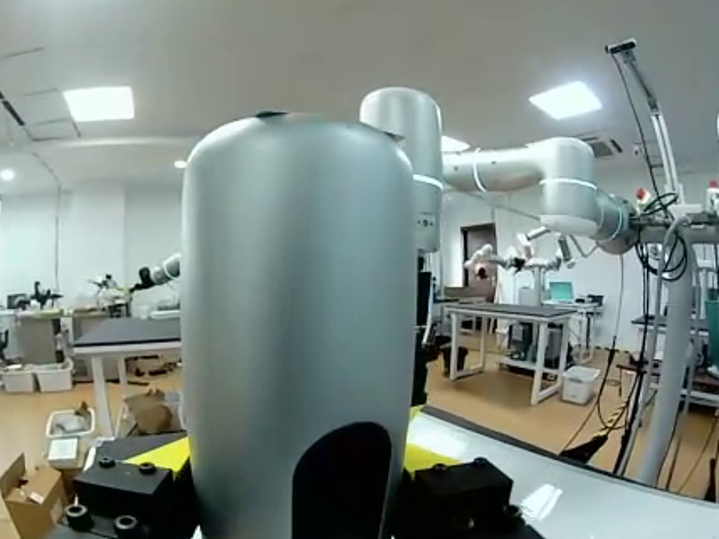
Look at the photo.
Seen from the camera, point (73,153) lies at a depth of 2.85 m.
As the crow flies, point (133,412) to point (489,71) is 3.59 m.
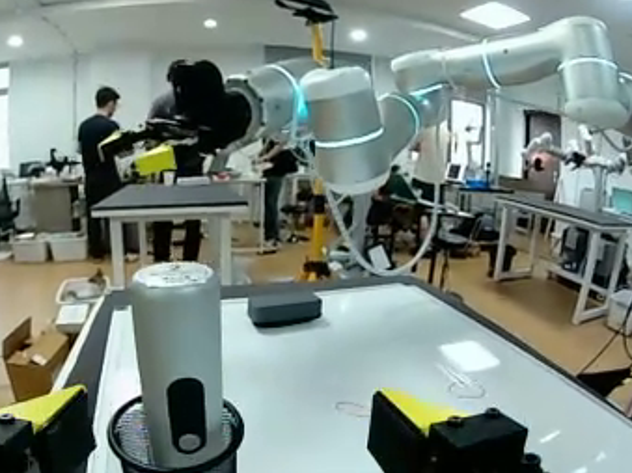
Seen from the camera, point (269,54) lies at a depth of 4.82 m.
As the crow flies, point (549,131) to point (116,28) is 6.24 m.
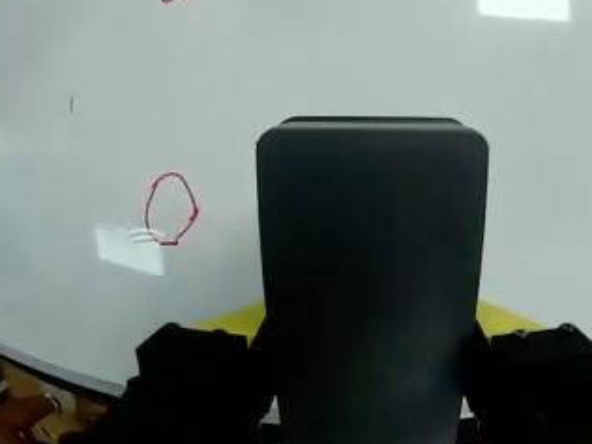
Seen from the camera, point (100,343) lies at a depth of 0.30 m.
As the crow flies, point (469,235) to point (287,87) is 0.16 m.
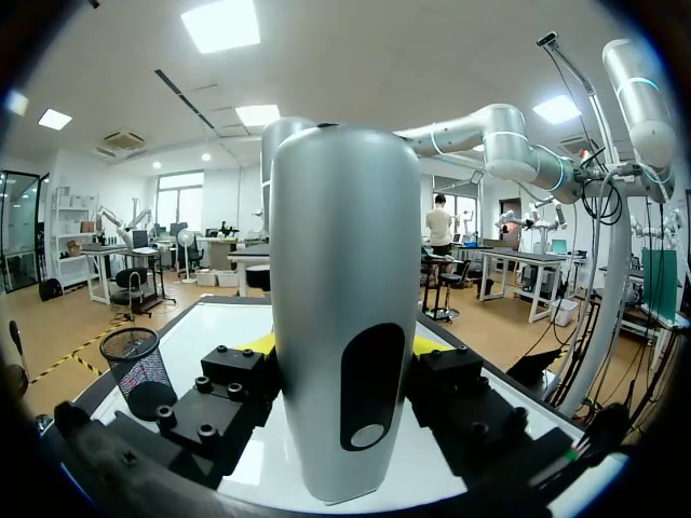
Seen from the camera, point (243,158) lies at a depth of 4.31 m.
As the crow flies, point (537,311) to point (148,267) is 5.55 m.
